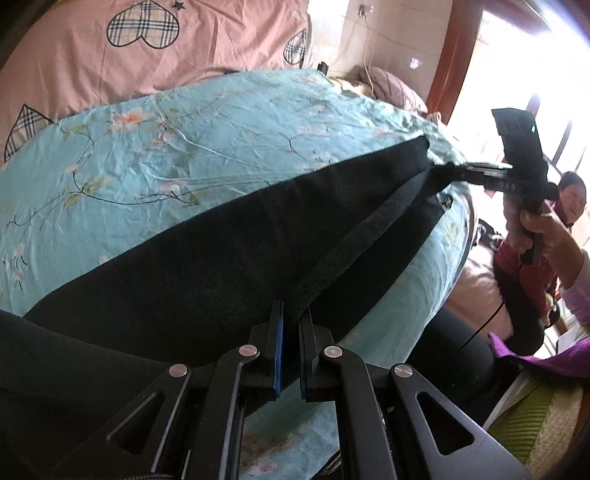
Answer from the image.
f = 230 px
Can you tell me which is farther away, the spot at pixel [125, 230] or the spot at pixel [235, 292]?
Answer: spot at pixel [125, 230]
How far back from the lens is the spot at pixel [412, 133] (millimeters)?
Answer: 393
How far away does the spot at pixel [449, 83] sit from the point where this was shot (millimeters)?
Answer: 1049
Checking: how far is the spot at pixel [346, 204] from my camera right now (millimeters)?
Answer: 172
